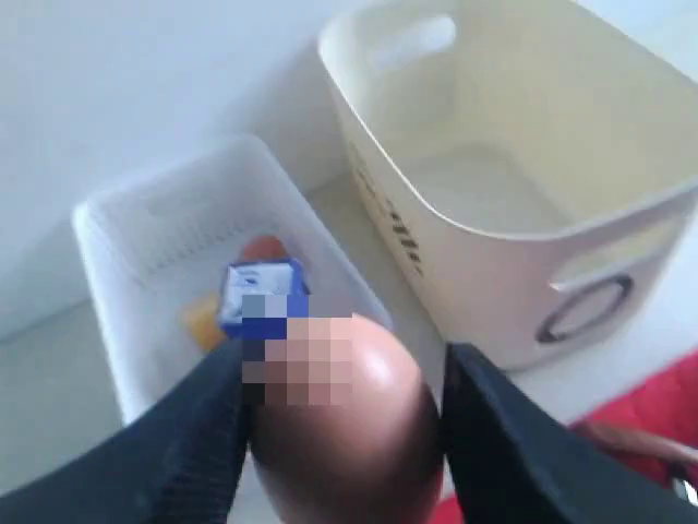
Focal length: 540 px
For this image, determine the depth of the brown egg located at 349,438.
The camera is 96 mm from the brown egg located at 349,438.

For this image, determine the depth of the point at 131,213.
The camera is 404 mm from the point at 131,213.

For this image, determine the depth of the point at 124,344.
The camera is 327 mm from the point at 124,344.

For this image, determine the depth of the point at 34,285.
The camera is 412 mm from the point at 34,285.

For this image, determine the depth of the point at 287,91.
The camera is 415 mm from the point at 287,91.

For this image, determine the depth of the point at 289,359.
The camera is 99 mm from the point at 289,359.

